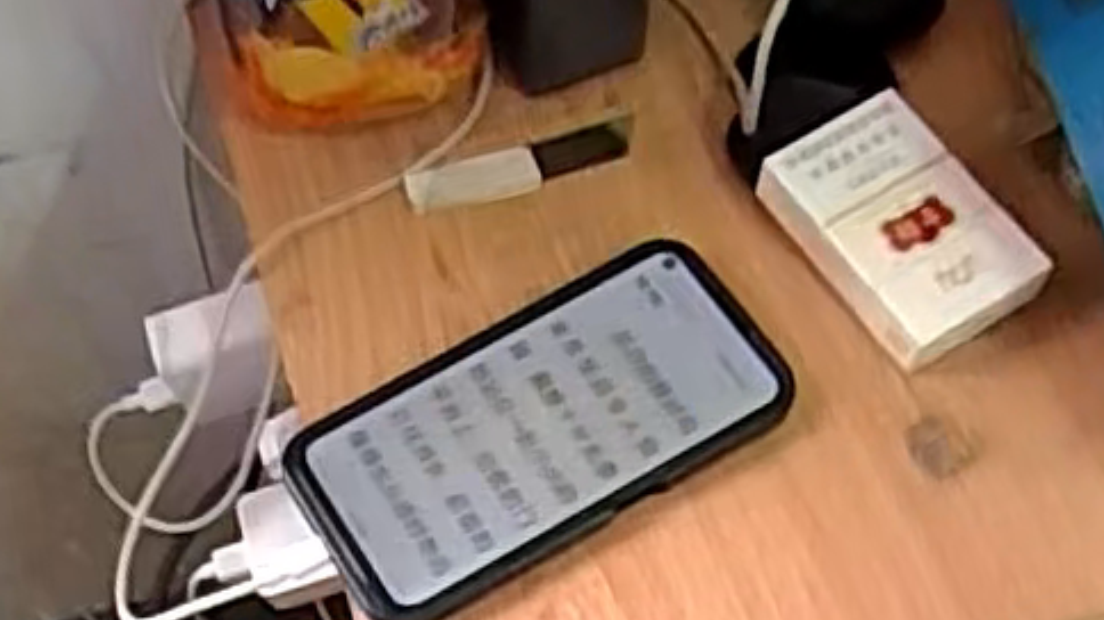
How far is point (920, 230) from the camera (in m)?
0.508
